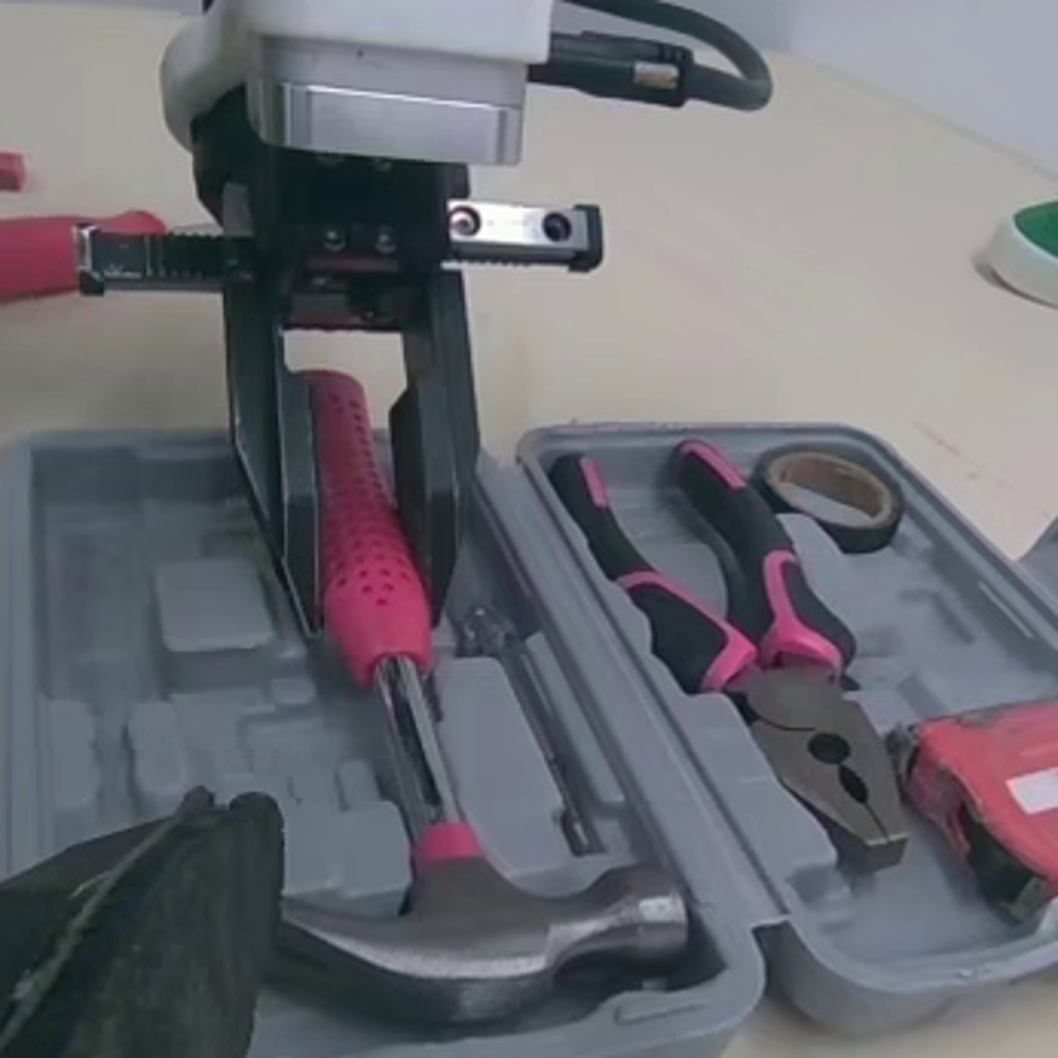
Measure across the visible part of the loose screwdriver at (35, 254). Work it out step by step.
Actual size ≈ 2.5 cm
Opposite edges: (32, 219), (39, 298)
Size in the image = √((39 - 32)² + (298 - 219)²) = 79 px
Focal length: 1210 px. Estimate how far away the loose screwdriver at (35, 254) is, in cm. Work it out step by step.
Distance = focal length × actual size / size in the image = 1210 × 2.5 / 79 = 38.3 cm
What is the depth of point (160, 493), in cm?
28.3
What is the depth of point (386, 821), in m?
0.205
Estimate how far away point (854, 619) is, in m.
0.291
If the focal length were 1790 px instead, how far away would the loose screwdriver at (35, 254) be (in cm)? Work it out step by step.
Distance = focal length × actual size / size in the image = 1790 × 2.5 / 79 = 56.6 cm
